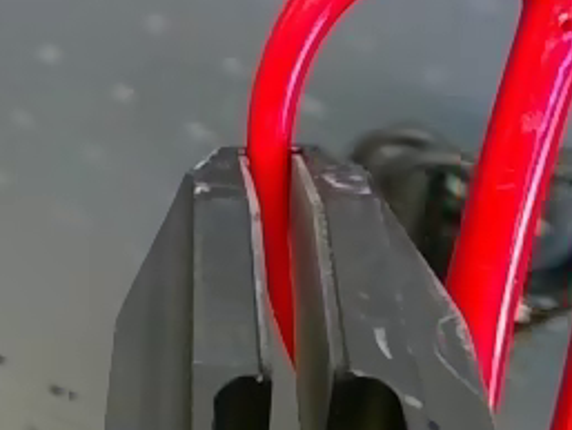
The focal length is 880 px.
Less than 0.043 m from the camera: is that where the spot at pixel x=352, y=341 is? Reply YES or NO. NO
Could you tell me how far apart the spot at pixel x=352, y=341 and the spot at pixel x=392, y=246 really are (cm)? around 1.8 cm
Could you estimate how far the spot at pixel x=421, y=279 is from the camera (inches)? around 3.7 in
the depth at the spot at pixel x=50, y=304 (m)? around 0.295 m
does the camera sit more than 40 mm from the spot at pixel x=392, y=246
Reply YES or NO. YES
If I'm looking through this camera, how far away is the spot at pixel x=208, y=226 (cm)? around 10.2 cm
